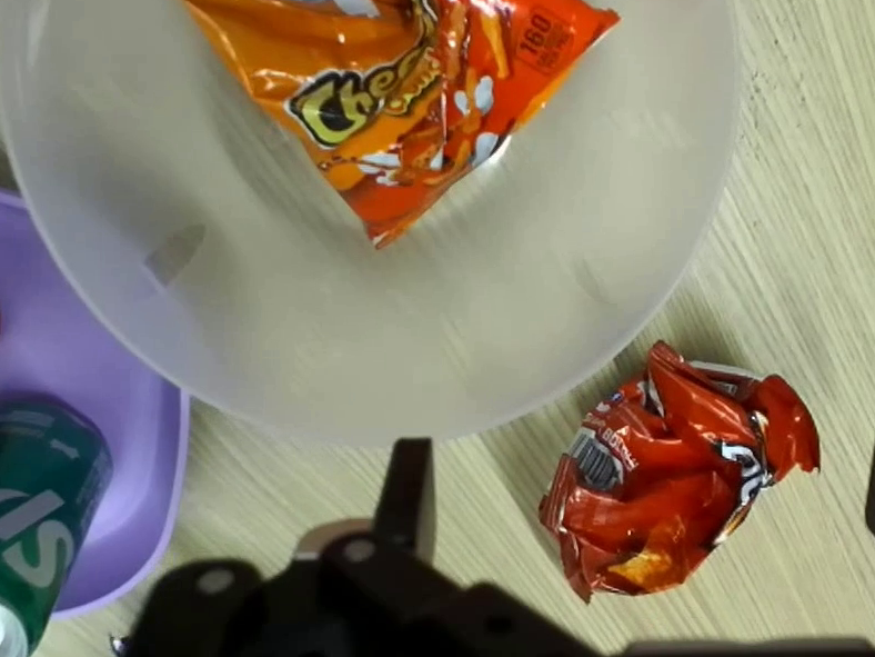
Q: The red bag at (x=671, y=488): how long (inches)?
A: 4.6 inches
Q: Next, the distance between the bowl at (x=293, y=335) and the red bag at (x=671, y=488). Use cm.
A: 16.4 centimetres
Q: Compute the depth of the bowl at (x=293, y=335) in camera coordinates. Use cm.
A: 28.6 centimetres
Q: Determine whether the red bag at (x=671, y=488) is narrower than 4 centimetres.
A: no
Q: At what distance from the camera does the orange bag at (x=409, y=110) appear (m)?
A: 0.255 metres
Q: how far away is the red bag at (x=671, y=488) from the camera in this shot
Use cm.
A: 33.7 centimetres
